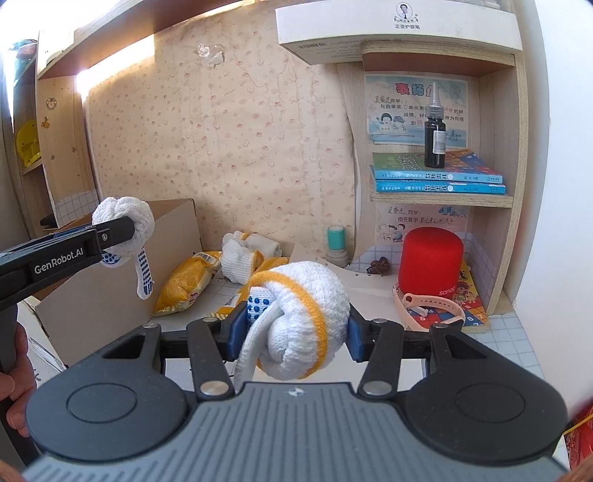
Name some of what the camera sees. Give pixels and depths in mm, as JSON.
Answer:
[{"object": "loose gloves", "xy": [240, 256], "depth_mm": 367}, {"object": "yellow packets", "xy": [185, 282], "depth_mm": 332}]

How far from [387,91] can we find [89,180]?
2.083ft

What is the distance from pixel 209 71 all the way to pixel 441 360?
45.5 centimetres

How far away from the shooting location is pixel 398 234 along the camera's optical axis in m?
0.380

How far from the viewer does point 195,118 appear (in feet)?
1.304

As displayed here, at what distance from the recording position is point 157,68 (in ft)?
1.212

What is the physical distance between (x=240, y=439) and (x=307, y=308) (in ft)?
0.219

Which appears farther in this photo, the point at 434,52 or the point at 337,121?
the point at 337,121

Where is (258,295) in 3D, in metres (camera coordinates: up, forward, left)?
(-0.023, 0.116, 0.017)

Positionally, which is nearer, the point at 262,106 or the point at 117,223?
the point at 117,223

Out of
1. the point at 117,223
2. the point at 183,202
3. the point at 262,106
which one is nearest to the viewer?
the point at 117,223

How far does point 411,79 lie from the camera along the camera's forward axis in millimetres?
285

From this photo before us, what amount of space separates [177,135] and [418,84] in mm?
382

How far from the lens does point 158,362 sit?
0.217ft

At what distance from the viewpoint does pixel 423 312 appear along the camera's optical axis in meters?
0.279

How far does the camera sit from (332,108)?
1.124 ft

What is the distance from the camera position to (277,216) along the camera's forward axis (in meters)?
0.444

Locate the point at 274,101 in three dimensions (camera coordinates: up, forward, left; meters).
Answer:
(0.200, 0.360, 0.034)
